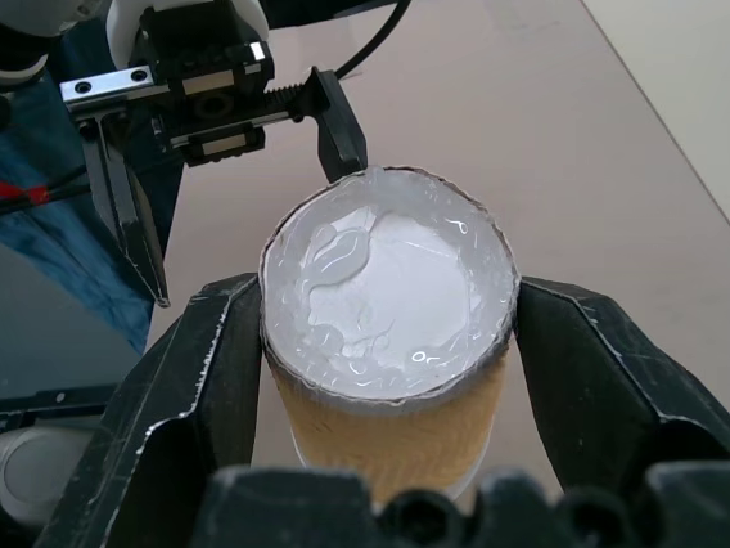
How far does the camera sit from the spot at 534,49 in mm? Answer: 487
Is the spot at 654,97 set back farther from the camera than the spot at 566,8? Answer: no
Which is nearer in depth, the spot at 521,313 or the spot at 181,333? Answer: spot at 181,333
So how far away from us is the spot at 160,367 in this picture in mm? Answer: 66
what depth is the spot at 378,345 at
In mm, please. Answer: 99
